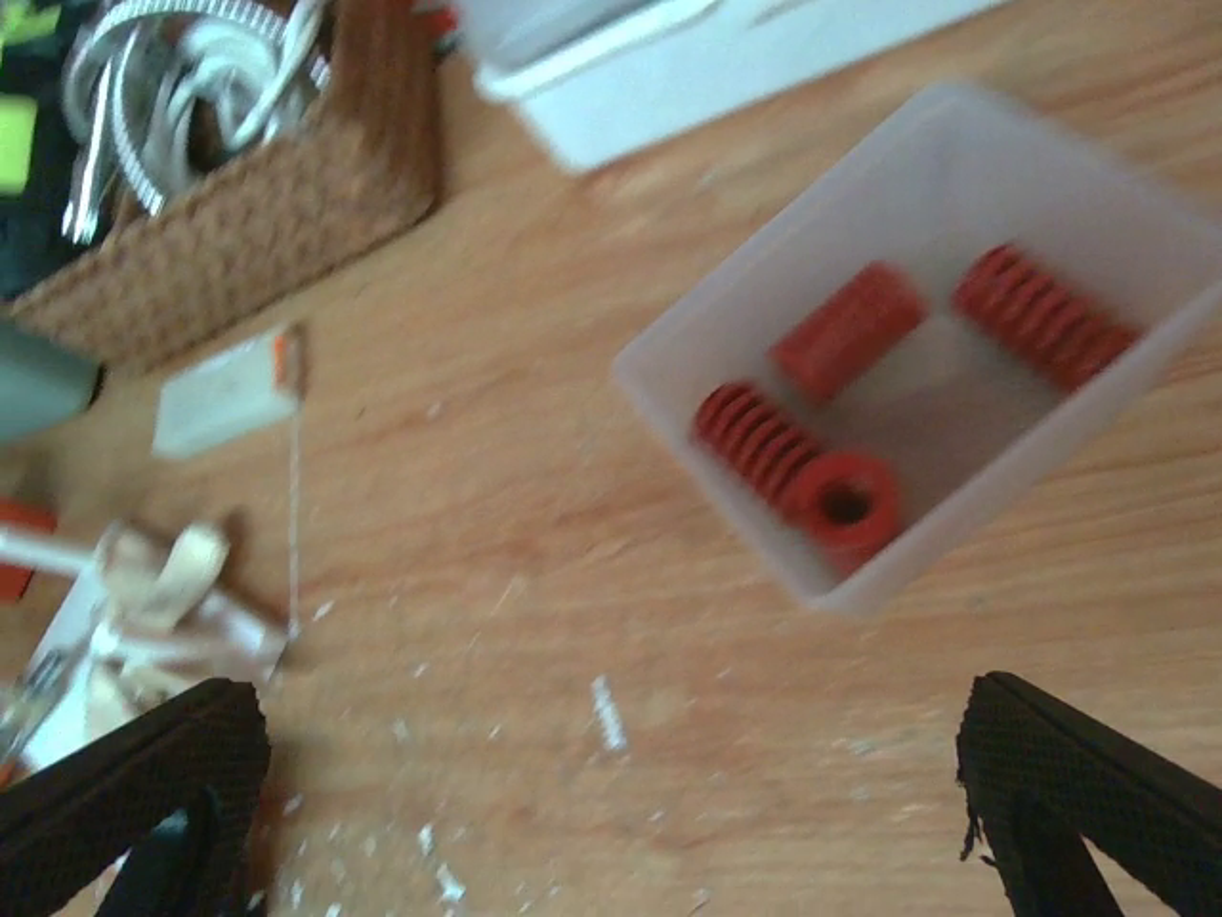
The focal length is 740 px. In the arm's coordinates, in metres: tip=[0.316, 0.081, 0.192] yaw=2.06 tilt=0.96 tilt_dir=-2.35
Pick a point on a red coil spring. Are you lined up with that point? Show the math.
Red coil spring: pixel (1037, 316)
Where the gripper would land, going straight down: (830, 762)
Error right in the picture ≈ 0.087 m
Error up in the picture ≈ 0.132 m
Picture right, in the arm's axes = (cos(yaw), sin(yaw)) = (cos(2.06), sin(2.06)) = (-0.470, 0.883)
Picture up, in the arm's axes = (-sin(yaw), cos(yaw)) = (-0.883, -0.470)
Move = error right × picture right + error up × picture up = 0.087 × (-0.470, 0.883) + 0.132 × (-0.883, -0.470) = (-0.157, 0.015) m
Goal = tip + move = (0.316, 0.081) + (-0.157, 0.015) = (0.159, 0.096) m
Distance to move = √((-0.157)² + 0.015²) = 0.158 m
Lined up (within 0.02 m)? 0.158 ≥ 0.02, so no
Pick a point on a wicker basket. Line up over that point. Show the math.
Wicker basket: pixel (308, 201)
Where the gripper would land, going straight down: (830, 762)
Error right in the picture ≈ -0.223 m
Error up in the picture ≈ 0.271 m
Picture right, in the arm's axes = (cos(yaw), sin(yaw)) = (cos(2.06), sin(2.06)) = (-0.470, 0.883)
Picture up, in the arm's axes = (-sin(yaw), cos(yaw)) = (-0.883, -0.470)
Move = error right × picture right + error up × picture up = -0.223 × (-0.470, 0.883) + 0.271 × (-0.883, -0.470) = (-0.134, -0.324) m
Goal = tip + move = (0.316, 0.081) + (-0.134, -0.324) = (0.182, -0.243) m
Distance to move = √((-0.134)² + (-0.324)²) = 0.351 m
Lined up already (within 0.02 m)? 0.351 ≥ 0.02, so no
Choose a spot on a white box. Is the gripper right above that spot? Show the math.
White box: pixel (961, 172)
Where the gripper would land, going straight down: (830, 762)
Error right in the picture ≈ 0.074 m
Error up in the picture ≈ 0.188 m
Picture right, in the arm's axes = (cos(yaw), sin(yaw)) = (cos(2.06), sin(2.06)) = (-0.470, 0.883)
Picture up, in the arm's axes = (-sin(yaw), cos(yaw)) = (-0.883, -0.470)
Move = error right × picture right + error up × picture up = 0.074 × (-0.470, 0.883) + 0.188 × (-0.883, -0.470) = (-0.201, -0.023) m
Goal = tip + move = (0.316, 0.081) + (-0.201, -0.023) = (0.115, 0.058) m
Distance to move = √((-0.201)² + (-0.023)²) = 0.202 m
Lined up (within 0.02 m)? 0.202 ≥ 0.02, so no
